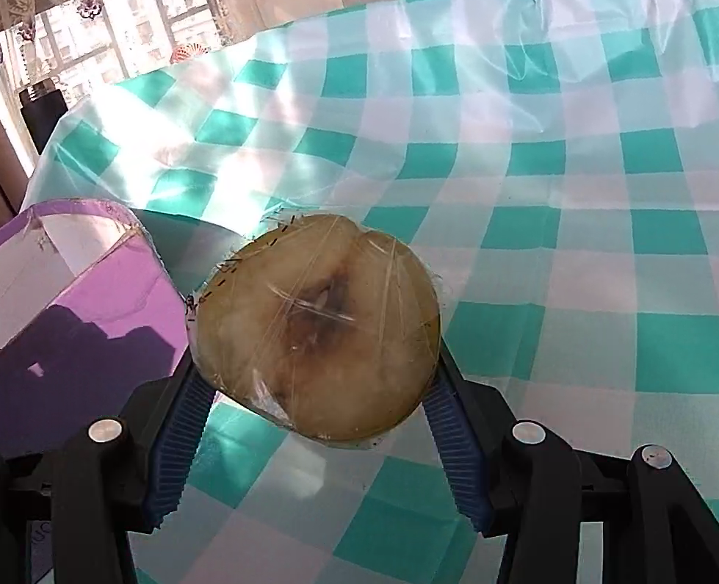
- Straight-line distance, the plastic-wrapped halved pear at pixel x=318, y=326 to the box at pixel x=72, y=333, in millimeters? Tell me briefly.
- They're about 143 mm apart.
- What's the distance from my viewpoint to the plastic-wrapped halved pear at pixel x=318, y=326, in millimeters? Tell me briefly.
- About 105 mm.
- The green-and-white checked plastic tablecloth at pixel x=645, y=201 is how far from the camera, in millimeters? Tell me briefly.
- Looks like 302 mm.
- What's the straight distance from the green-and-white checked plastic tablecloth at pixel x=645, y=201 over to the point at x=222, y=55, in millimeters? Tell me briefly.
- Straight line: 511 mm.
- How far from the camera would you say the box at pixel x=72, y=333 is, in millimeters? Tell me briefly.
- The box at pixel x=72, y=333 sits about 179 mm away.
